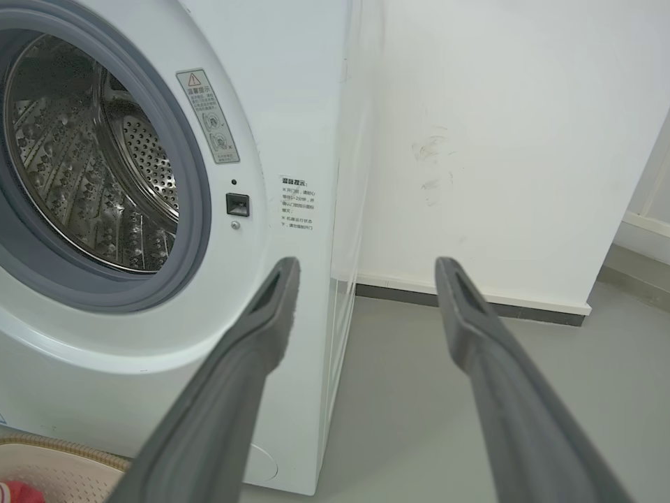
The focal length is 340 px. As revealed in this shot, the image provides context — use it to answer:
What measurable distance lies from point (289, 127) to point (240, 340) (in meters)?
0.240

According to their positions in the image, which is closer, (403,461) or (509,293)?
(403,461)

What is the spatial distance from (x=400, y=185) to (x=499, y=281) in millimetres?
405

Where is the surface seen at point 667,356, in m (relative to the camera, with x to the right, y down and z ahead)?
(0.912, 0.290, 0.852)

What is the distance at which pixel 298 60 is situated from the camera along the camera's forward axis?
264mm

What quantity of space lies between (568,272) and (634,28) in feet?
1.954

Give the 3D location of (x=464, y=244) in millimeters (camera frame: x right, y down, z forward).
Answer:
(362, -20, 938)

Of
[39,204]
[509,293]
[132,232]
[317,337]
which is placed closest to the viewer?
[317,337]

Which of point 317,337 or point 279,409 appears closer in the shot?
point 317,337

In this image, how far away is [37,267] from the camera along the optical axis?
45.5 centimetres

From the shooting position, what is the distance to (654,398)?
0.727 metres

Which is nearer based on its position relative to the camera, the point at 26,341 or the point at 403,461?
the point at 26,341

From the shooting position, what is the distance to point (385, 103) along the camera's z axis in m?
0.815

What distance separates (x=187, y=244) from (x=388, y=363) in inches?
23.49

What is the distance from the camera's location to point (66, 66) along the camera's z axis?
56.6 cm

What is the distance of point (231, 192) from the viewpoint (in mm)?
346

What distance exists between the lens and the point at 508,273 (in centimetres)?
95.0

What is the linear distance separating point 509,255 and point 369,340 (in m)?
0.456

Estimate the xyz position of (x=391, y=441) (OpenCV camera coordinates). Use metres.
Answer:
(0.106, 0.358, 0.645)

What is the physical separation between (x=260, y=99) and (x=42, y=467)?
0.564 metres

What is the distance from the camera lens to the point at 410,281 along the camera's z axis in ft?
3.336

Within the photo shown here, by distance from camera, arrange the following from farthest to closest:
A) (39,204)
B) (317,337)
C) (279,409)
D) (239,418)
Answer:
(39,204) → (279,409) → (317,337) → (239,418)

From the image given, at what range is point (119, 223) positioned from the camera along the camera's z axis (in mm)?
720
